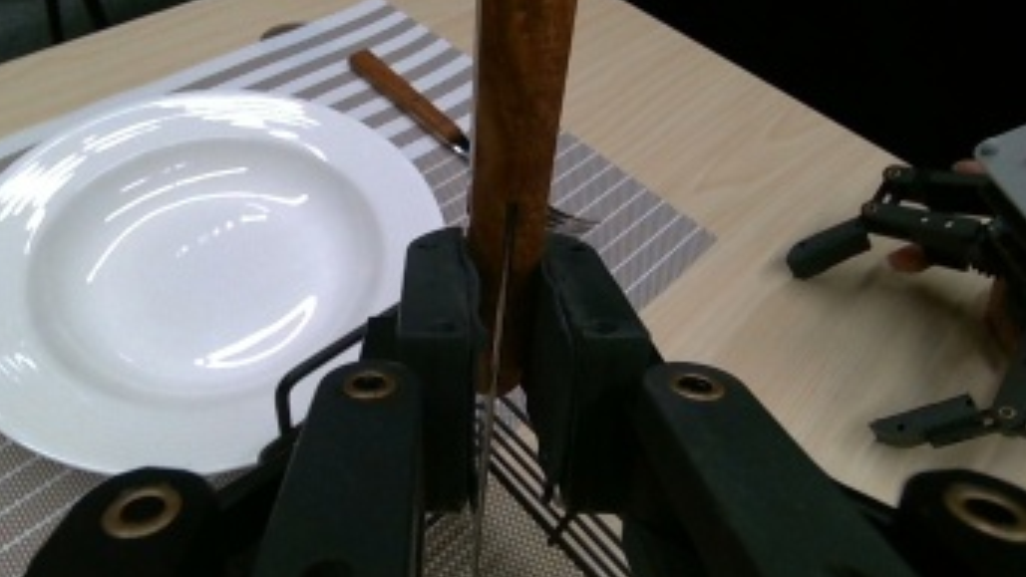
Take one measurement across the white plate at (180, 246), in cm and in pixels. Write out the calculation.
Physical span ~ 20.4 cm
Edges: (16, 439), (317, 106)
Span in pixels = sqrt((317 - 16)**2 + (439 - 106)**2) = 449 px
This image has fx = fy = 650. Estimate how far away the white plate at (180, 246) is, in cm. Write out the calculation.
Depth = focal length * physical span / span in pixels = 650 * 20.4 / 449 = 29.5 cm
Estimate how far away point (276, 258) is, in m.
0.314
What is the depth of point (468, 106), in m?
0.413
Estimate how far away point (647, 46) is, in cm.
48.2
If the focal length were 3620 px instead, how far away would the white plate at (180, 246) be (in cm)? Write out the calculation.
Depth = focal length * physical span / span in pixels = 3620 * 20.4 / 449 = 164.5 cm
